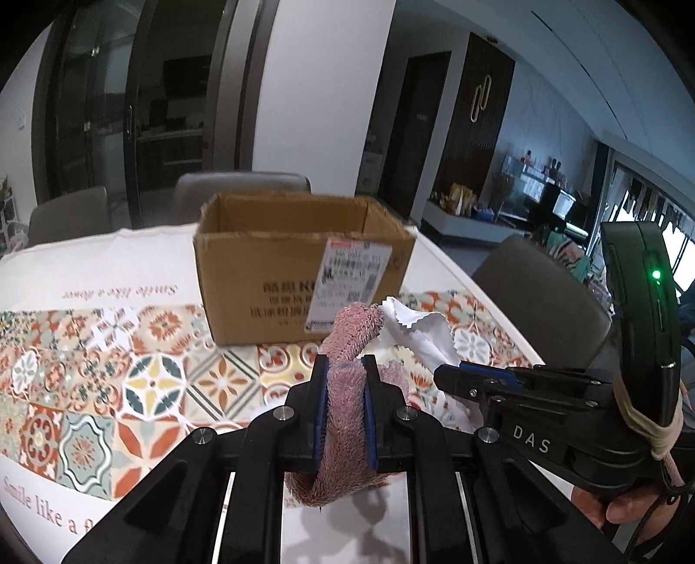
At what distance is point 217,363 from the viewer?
28.7 cm

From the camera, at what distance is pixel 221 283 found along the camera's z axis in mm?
249

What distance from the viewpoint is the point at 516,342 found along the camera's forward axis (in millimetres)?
409

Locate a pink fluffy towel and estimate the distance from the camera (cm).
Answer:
[348, 417], 10.0 cm

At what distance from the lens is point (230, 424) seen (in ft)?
0.758

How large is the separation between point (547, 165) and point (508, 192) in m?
1.177

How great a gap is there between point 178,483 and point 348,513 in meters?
0.204

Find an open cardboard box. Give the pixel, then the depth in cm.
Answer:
(300, 269), 26.5 cm

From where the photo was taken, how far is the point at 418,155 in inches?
101.51

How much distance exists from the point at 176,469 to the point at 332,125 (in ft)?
4.776

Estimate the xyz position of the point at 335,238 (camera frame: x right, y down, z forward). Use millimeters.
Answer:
(-8, -55, 254)

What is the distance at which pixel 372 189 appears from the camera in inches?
137.23

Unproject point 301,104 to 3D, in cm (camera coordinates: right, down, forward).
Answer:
(-21.0, -94.1, 106.2)

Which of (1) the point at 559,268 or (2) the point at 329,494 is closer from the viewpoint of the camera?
(2) the point at 329,494

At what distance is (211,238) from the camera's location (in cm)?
21.8

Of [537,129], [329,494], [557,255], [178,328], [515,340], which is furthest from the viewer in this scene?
[537,129]

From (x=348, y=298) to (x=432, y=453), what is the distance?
250mm

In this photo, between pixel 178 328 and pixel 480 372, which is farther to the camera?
pixel 178 328

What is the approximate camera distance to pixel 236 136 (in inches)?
44.78
